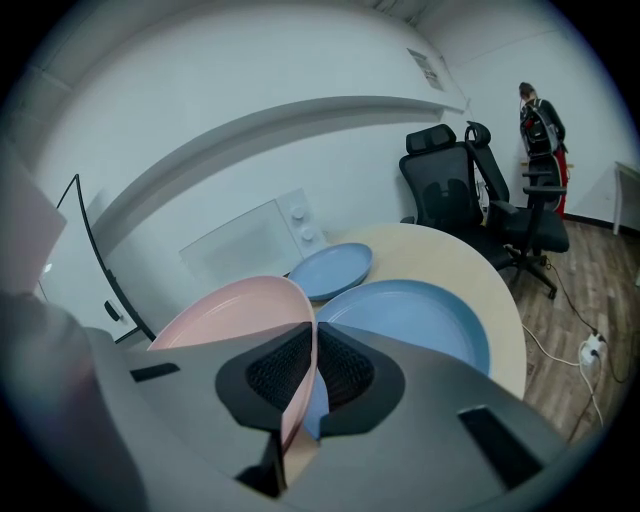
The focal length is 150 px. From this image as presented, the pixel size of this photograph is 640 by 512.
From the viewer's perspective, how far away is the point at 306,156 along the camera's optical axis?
2.697 feet

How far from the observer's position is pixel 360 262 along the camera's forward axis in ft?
1.286

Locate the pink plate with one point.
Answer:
(235,305)

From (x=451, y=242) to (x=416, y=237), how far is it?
10.6 centimetres

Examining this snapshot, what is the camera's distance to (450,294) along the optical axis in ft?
0.537

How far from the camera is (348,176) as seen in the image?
921mm

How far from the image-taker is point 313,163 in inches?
33.16

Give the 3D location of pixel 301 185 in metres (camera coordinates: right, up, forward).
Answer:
(-0.094, 0.395, 0.851)

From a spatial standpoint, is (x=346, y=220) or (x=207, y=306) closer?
(x=207, y=306)

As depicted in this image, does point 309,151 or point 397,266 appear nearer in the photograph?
point 397,266

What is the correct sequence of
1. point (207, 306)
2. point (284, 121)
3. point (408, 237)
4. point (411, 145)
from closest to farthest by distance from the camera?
point (207, 306)
point (408, 237)
point (284, 121)
point (411, 145)

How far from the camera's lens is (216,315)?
0.596 feet

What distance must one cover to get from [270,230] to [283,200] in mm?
102

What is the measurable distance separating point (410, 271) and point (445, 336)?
0.166 m

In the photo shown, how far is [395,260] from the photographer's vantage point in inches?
13.75

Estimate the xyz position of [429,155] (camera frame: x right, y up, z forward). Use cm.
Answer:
(75.4, 64.9, 77.3)

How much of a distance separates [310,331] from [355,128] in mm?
1227

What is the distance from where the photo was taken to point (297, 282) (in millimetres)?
429
